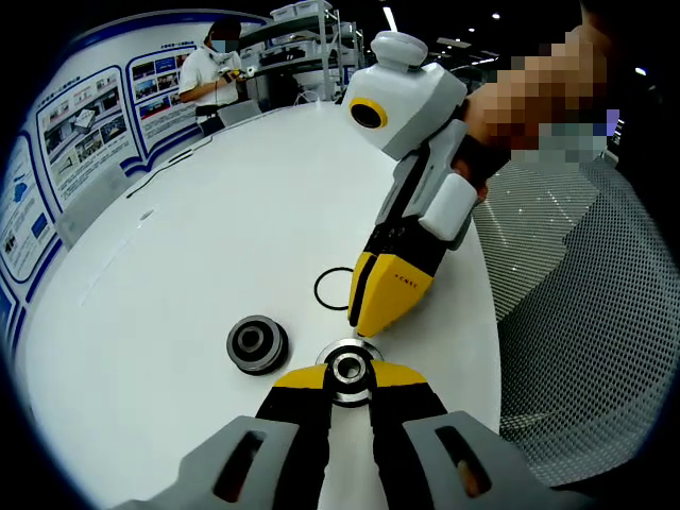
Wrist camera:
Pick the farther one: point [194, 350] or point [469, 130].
point [194, 350]
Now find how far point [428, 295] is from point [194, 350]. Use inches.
7.9 in
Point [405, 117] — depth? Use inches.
4.3 in
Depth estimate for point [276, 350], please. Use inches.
5.2 in
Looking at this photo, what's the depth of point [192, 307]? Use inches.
6.9 in
